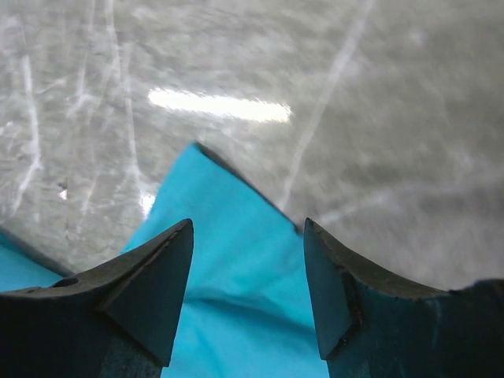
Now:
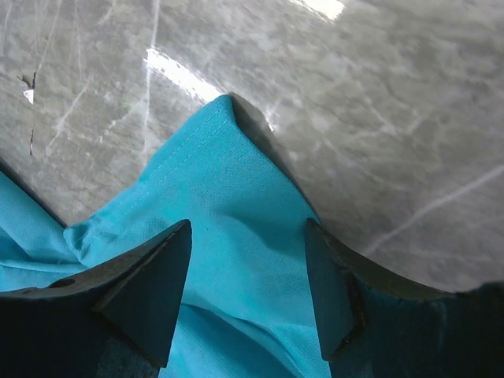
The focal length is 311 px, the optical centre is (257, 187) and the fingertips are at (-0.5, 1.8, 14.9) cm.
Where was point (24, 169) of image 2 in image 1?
[63, 253]
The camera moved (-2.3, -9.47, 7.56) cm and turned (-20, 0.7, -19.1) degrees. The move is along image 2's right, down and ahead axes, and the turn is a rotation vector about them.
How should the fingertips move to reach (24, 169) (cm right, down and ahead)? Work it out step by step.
Same point in image 1: (63, 253)
Lens distortion: small
Corrected for the turn = (63, 253) rotated by (20, -0.7, 19.1) degrees = (60, 75)
Parallax in y = 75 - 169 = -94 px
Pixels from centre = 75 - 187 = -112 px
Depth = (focal length * move down - pixels from centre * move ahead) / parallax = (311 * (-9.47) - (-112) * 7.56) / (-94) = (-2945.17 - (-846.72)) / (-94) = -2098.45 / (-94) = 22.3 cm
Right of the camera ~ -17.0 cm
Down from the camera ~ -1.3 cm
Offset = (right, down, depth) - fingertips = (-17.0, -1.3, 22.3) - (-0.5, 1.8, 14.9) = (-16.5, -3.1, 7.4) cm
Would closing now pinch that exact spot? no
